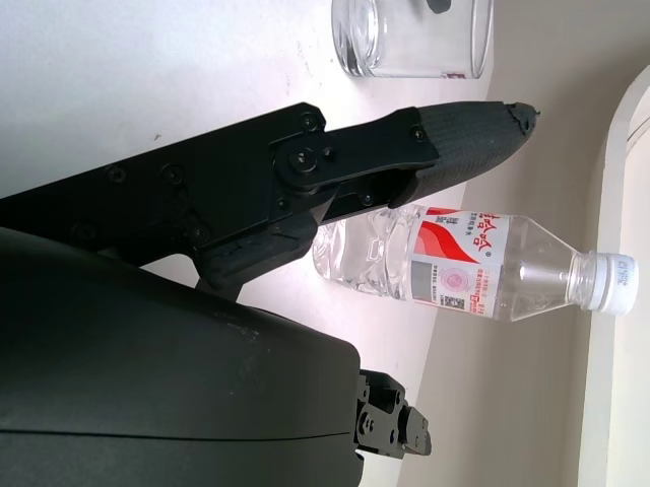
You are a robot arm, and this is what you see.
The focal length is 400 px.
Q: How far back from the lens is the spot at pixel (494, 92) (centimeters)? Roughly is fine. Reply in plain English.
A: The z-distance from the camera to the spot at pixel (494, 92) is 86cm.
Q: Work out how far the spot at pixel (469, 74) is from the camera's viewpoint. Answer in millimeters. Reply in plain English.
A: The spot at pixel (469, 74) sits 225mm from the camera.
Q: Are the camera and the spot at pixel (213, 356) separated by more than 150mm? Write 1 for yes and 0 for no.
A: 0
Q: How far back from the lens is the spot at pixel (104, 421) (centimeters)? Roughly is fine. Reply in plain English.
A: Along the camera's viewing axis, the spot at pixel (104, 421) is 5cm out.
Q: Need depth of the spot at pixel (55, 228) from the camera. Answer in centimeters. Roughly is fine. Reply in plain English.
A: From where the picture was taken, the spot at pixel (55, 228) is about 7cm away.
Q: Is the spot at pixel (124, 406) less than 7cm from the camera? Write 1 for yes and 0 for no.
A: 1
